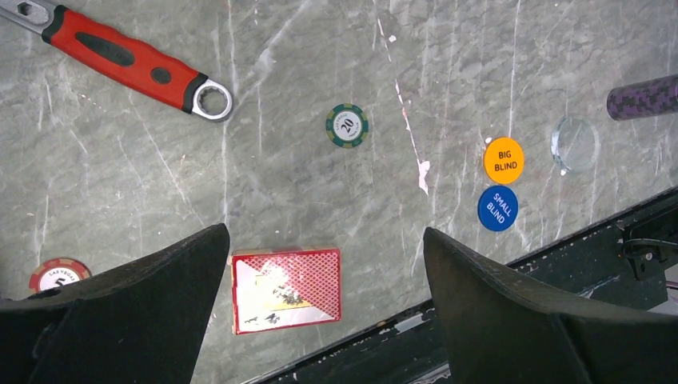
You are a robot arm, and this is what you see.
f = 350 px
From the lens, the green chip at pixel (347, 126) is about 31.6 centimeters away.
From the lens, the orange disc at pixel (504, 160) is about 36.2 centimeters away.
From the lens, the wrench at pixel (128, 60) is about 25.4 centimeters away.
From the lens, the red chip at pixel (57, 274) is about 26.0 centimeters away.
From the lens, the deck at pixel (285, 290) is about 28.8 centimeters away.
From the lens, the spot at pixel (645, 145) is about 41.8 centimeters away.
